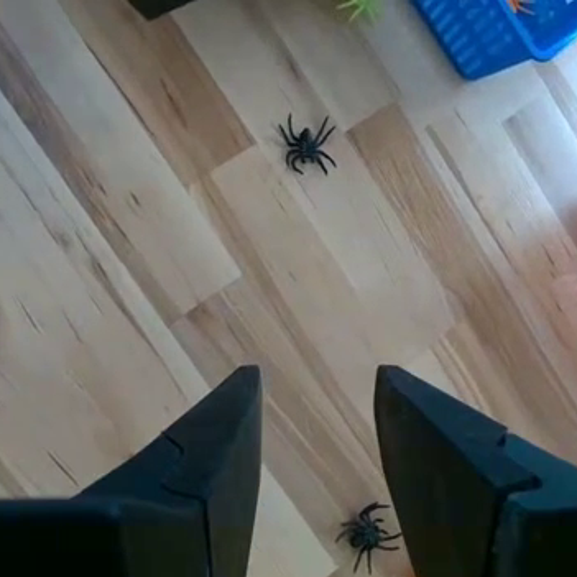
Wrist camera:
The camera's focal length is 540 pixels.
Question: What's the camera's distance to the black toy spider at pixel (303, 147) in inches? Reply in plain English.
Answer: It's 10.7 inches away.

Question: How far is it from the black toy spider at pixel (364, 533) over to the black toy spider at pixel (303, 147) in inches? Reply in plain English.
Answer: Around 7.7 inches, point to point.

